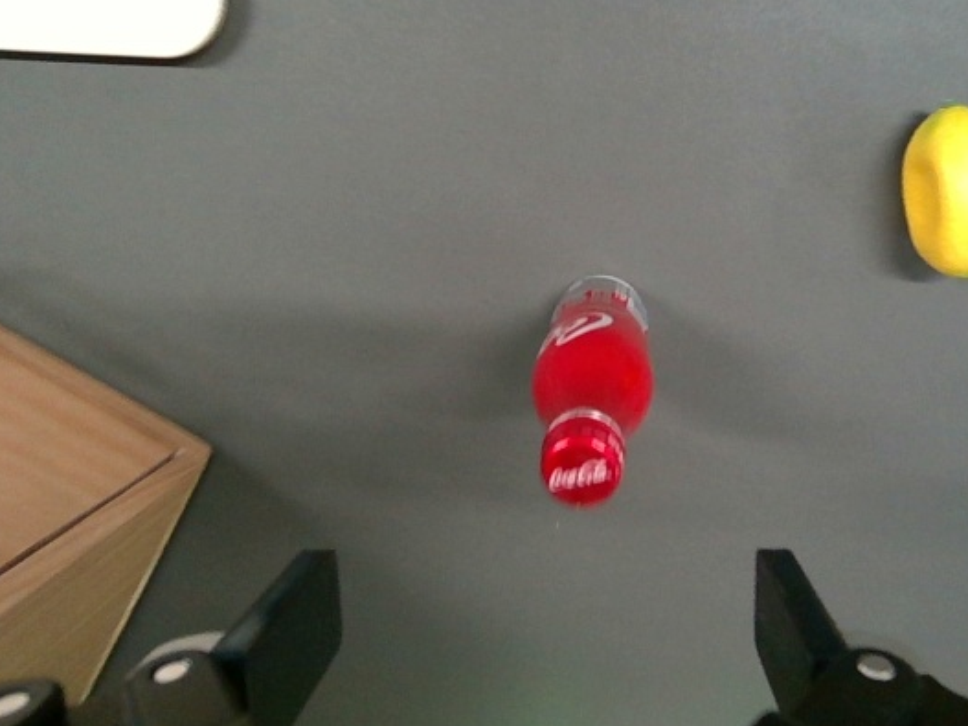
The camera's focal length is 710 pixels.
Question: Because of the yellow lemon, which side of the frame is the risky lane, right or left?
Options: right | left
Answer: right

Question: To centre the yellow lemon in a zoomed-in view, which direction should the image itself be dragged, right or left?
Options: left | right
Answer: left

